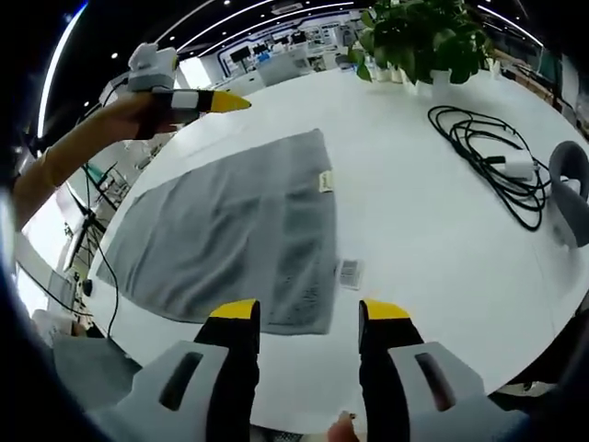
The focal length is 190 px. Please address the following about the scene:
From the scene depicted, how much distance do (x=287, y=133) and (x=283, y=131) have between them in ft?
0.082

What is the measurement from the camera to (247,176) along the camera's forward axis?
323mm

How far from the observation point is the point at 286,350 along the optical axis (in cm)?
14.1

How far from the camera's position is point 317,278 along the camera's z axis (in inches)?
6.96

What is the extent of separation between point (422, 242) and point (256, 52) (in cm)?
650.8

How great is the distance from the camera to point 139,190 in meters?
0.573

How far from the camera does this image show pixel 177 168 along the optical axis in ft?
1.672

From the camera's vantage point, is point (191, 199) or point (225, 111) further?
point (191, 199)

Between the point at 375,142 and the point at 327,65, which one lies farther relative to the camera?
the point at 327,65

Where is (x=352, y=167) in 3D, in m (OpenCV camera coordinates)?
(0.065, -0.068, 0.260)

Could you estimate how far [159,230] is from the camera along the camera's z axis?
1.034ft

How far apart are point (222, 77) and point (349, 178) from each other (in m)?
7.195

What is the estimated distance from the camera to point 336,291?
0.539 feet

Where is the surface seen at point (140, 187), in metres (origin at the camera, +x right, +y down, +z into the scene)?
(-0.680, -0.120, 0.587)

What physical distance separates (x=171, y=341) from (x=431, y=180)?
385 mm

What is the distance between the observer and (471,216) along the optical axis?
159mm

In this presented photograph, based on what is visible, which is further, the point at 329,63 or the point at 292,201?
the point at 329,63

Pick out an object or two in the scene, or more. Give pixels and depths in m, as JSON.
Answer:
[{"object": "small label", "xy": [325, 182], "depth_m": 0.255}, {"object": "white round table", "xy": [413, 249], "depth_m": 0.165}, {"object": "grey towel", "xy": [231, 225], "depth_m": 0.257}, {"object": "small white tag", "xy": [349, 273], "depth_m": 0.171}]
